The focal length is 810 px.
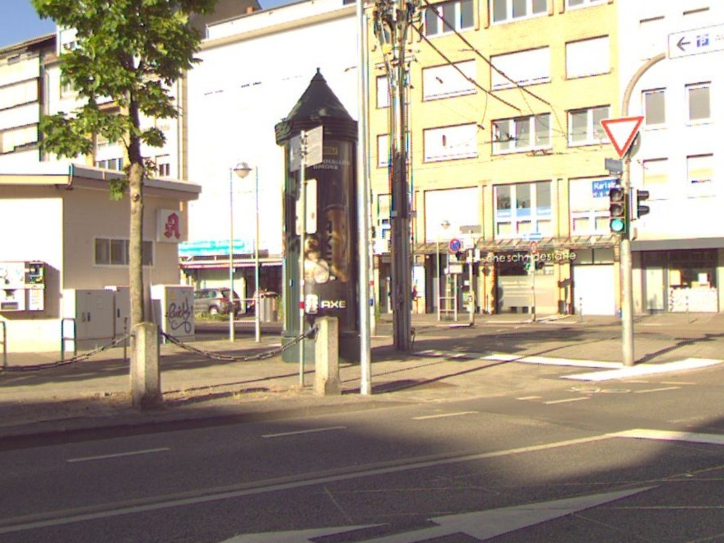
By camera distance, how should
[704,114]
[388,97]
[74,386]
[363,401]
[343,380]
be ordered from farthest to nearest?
[704,114] > [388,97] > [343,380] > [74,386] > [363,401]

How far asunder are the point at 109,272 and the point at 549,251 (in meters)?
25.6

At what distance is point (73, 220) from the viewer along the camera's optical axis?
17923mm

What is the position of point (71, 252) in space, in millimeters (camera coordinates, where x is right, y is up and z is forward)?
(-6560, 416, 17814)

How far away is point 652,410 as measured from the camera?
9.57 metres

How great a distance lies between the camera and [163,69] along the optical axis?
9834 mm

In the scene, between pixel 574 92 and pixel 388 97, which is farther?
pixel 574 92

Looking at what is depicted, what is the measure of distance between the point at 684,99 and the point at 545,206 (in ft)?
28.3

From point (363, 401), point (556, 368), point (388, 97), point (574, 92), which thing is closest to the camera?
point (363, 401)

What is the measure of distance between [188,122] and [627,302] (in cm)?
2986

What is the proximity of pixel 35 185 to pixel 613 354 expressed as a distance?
41.5 ft

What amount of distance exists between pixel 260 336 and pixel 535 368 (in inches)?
348

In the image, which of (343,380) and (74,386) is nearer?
(74,386)

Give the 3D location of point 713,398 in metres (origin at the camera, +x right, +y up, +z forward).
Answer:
(4.37, -1.53, 10.60)

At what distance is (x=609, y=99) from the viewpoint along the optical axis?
3837 centimetres

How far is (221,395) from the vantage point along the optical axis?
413 inches

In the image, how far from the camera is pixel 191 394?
33.7 ft

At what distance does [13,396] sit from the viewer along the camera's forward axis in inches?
402

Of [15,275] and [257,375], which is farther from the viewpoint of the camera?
[15,275]

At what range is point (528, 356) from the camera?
1600cm

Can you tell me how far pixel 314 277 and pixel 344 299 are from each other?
740 millimetres

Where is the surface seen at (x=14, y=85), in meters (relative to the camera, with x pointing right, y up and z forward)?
(-26.30, 13.45, 59.03)

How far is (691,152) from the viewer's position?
3681 cm
